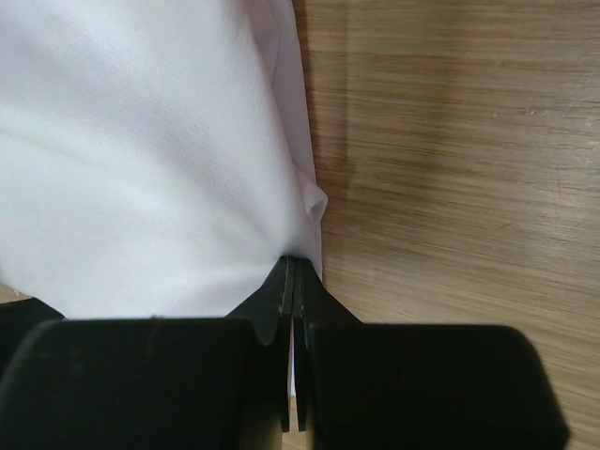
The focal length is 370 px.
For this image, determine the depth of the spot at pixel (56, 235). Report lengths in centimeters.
19 cm.
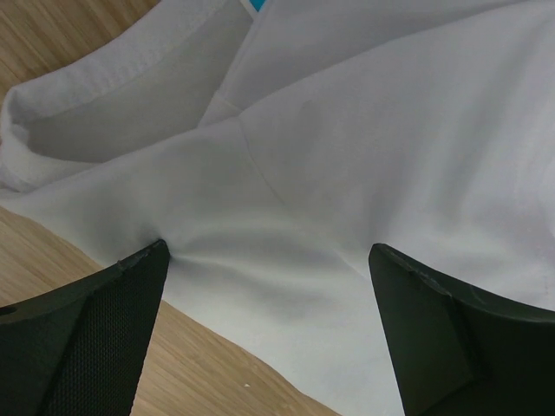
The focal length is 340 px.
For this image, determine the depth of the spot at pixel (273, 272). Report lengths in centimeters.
16 cm.
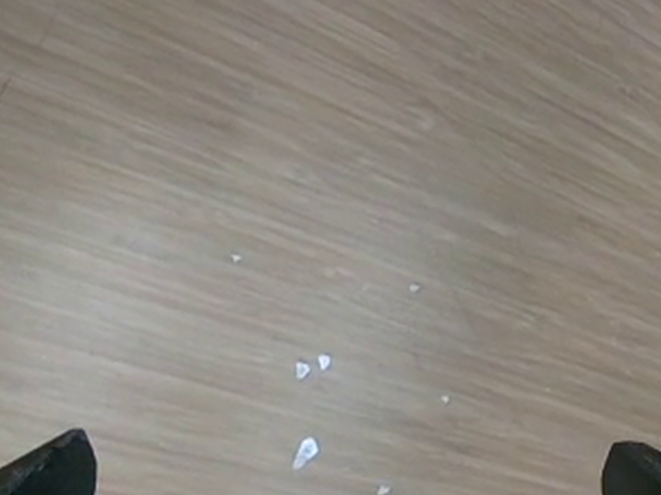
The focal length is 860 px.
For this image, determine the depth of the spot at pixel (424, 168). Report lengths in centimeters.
37 cm.
